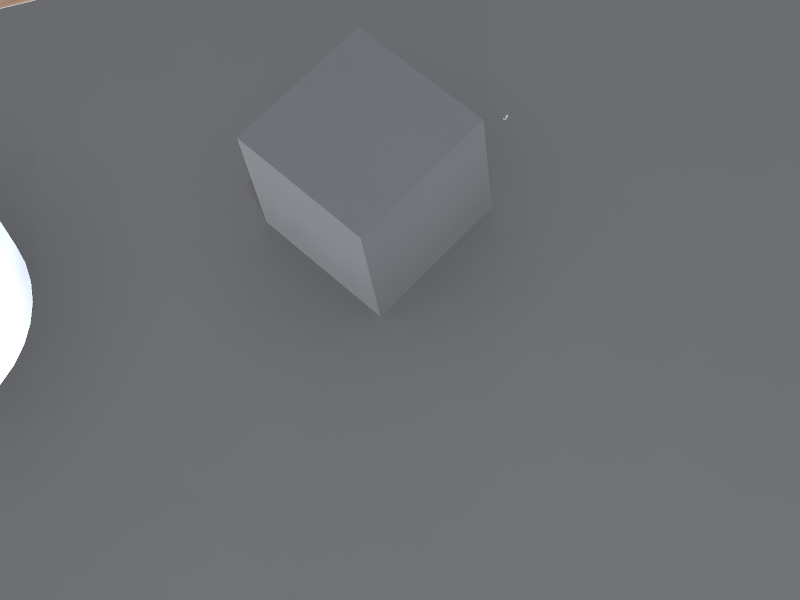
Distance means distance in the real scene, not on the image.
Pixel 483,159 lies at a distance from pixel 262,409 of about 90 millimeters.
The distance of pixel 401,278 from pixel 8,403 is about 114 millimeters.
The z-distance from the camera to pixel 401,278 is 446 millimeters.
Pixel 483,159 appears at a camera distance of 438 millimeters.
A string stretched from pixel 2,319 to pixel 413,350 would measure 111 millimeters.
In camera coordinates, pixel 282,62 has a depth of 493 millimeters.
